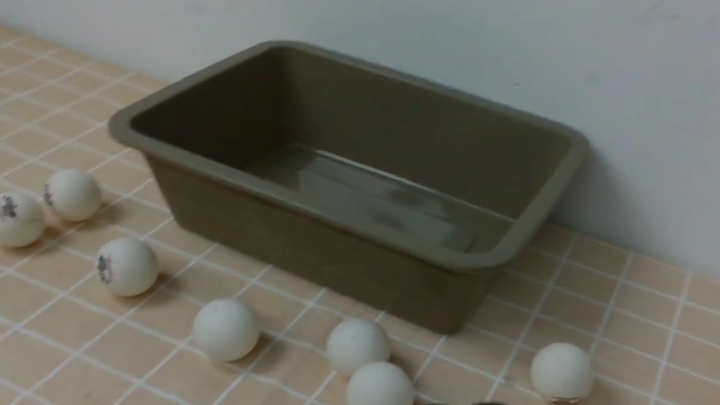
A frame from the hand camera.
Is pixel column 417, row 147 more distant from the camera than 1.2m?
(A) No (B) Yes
A
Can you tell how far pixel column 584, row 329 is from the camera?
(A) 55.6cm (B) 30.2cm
A
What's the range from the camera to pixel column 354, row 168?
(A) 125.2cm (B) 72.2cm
B
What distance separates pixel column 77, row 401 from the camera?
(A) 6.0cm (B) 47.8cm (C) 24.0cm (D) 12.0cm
B
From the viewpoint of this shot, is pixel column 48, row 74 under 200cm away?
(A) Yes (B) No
A
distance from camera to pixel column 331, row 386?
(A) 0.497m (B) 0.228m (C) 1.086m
A
